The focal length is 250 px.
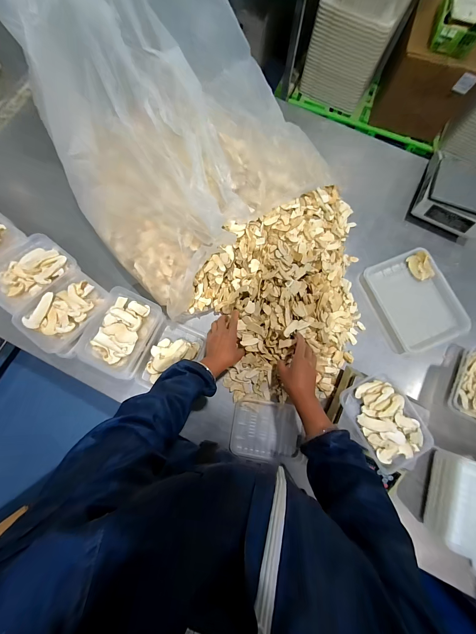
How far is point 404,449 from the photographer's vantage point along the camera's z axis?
0.517 meters

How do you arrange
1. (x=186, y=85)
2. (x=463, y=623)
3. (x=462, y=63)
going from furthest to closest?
(x=462, y=63) > (x=463, y=623) > (x=186, y=85)

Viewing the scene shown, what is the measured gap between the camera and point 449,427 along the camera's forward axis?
629mm

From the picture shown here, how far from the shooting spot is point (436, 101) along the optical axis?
148.9 centimetres

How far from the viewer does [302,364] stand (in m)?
0.551

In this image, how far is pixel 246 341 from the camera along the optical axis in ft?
2.071

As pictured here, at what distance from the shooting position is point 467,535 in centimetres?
51.4

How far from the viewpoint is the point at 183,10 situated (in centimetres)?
54.8

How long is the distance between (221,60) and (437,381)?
999mm

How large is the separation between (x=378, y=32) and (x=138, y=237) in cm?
184.2

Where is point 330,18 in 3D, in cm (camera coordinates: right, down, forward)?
(52.4, -168.5, 140.0)

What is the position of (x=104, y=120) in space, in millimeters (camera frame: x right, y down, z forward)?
(-301, -442, 557)

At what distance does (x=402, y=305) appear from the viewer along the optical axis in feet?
2.298

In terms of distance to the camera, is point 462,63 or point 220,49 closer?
point 220,49

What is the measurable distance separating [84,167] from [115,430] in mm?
623

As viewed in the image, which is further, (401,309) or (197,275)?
(401,309)

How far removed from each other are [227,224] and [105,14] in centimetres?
42.8

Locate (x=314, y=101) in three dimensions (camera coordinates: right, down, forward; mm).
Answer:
(536, -1508, 1736)

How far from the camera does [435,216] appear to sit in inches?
28.20

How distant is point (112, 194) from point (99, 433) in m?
0.556

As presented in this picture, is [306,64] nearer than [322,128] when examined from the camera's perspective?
No

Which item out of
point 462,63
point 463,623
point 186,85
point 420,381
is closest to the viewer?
point 186,85

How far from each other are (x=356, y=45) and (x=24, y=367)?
262.6cm
